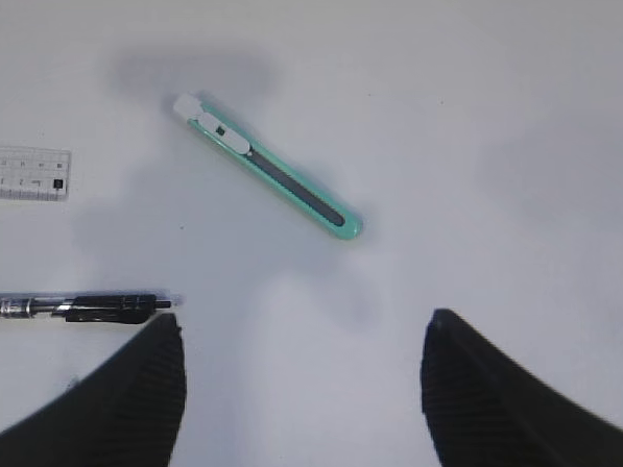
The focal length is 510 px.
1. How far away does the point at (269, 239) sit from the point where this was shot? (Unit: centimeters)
I'd say 29.6 centimeters.
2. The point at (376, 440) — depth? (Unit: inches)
Around 11.3 inches.
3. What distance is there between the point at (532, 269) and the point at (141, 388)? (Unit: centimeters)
Estimated: 26.1 centimeters.
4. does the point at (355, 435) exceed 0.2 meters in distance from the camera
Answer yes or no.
Yes
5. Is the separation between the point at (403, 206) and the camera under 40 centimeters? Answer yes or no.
Yes
